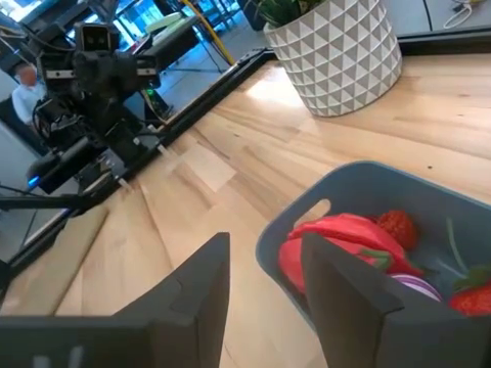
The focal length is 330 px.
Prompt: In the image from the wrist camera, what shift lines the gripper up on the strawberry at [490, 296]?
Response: Adjust 4.0 inches right and 1.7 inches down.

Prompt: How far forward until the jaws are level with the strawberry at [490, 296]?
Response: 1.0 inches in the pointing direction.

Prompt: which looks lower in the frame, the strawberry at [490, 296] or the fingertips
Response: The strawberry at [490, 296] is lower in the frame.

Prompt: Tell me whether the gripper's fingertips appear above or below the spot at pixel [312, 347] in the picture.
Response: The gripper's fingertips appear above the spot at pixel [312, 347] in the picture.

